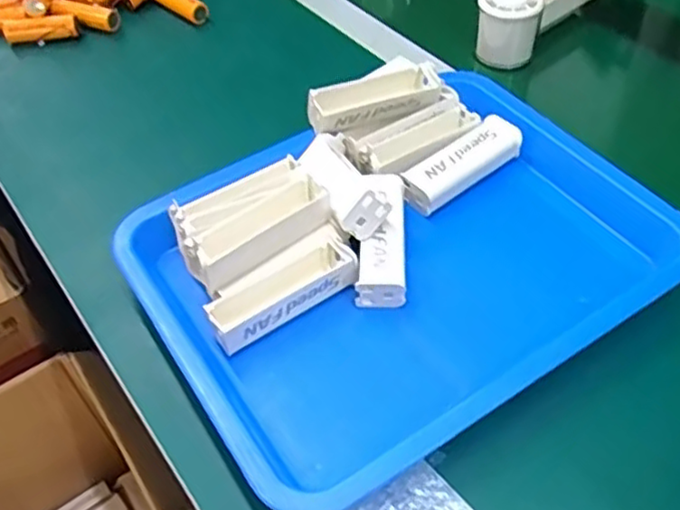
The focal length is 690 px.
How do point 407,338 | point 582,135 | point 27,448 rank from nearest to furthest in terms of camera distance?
point 407,338 < point 27,448 < point 582,135

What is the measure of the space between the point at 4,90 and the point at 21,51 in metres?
0.09

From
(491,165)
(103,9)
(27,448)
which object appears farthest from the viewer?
(27,448)

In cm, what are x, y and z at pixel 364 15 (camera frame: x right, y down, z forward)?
(2.9, -27.5, 79.5)

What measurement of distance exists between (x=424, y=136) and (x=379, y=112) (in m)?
0.04

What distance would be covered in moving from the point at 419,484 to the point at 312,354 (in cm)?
10.8

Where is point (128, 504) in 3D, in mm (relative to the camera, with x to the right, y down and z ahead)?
(-310, 366, 1017)

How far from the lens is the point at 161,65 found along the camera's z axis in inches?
27.18

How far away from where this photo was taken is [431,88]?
54.9 centimetres

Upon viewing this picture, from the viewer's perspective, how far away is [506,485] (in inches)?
15.75

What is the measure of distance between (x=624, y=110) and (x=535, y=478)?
0.88 m

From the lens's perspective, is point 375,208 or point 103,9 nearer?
point 375,208

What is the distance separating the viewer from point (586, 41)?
109.6 cm

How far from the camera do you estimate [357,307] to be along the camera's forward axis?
46.2cm

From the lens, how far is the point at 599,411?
425 mm

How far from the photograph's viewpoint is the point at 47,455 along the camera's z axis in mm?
930

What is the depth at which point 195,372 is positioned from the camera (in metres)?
0.41

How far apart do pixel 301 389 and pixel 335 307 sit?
0.06 meters

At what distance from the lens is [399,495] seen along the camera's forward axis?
0.38 m

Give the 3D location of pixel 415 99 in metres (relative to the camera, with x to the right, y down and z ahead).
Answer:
(0.060, -0.124, 0.550)

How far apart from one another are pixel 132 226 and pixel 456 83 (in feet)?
0.96

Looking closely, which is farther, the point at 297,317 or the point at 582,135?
the point at 582,135

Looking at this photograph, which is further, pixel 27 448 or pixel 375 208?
pixel 27 448
